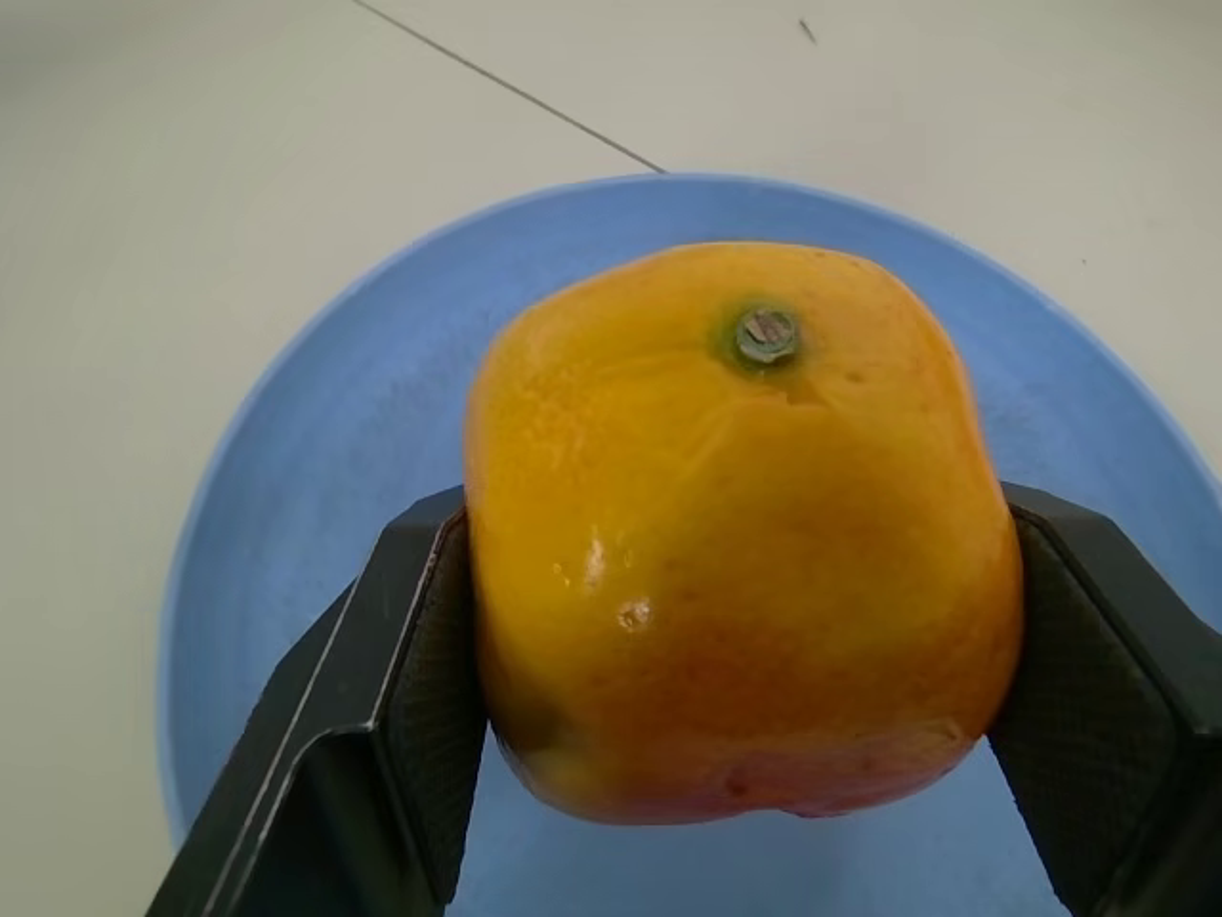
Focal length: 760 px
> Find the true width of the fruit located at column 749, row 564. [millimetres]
52 mm
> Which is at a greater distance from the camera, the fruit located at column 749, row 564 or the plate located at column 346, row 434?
The plate
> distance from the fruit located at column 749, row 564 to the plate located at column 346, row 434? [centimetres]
11.7 cm
